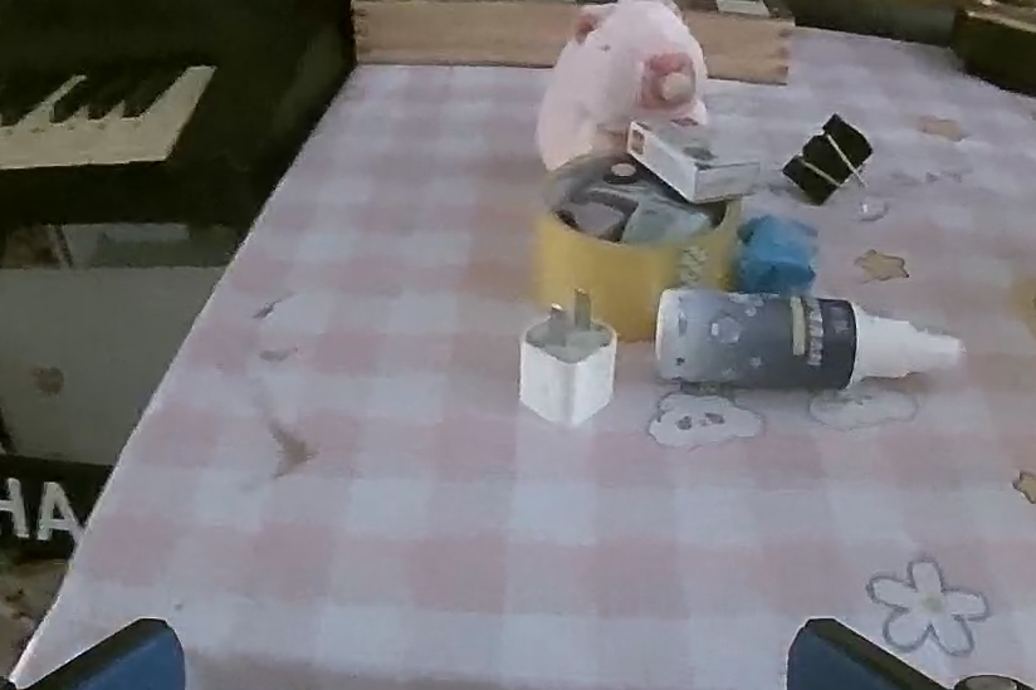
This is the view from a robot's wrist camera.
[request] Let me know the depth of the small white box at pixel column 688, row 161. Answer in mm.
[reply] 353
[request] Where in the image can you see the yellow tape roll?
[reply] column 631, row 262
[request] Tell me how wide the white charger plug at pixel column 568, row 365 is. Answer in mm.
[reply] 40
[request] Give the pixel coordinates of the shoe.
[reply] not found
